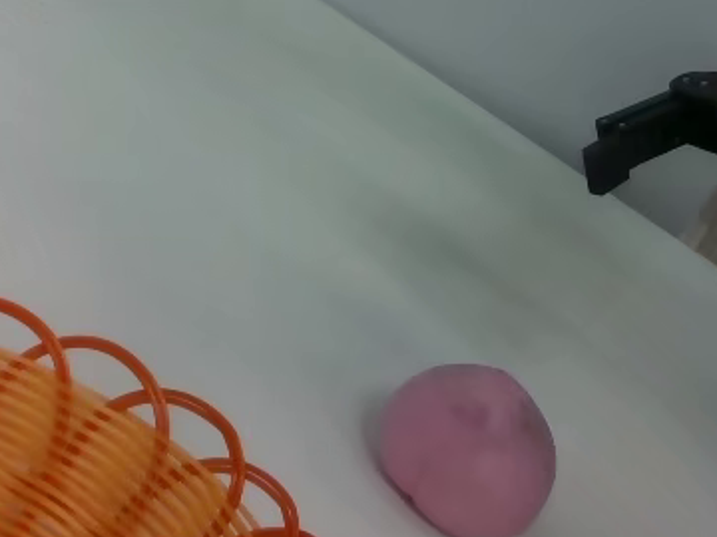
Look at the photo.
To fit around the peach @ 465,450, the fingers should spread 6.3 cm.
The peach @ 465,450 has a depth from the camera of 41.2 cm.
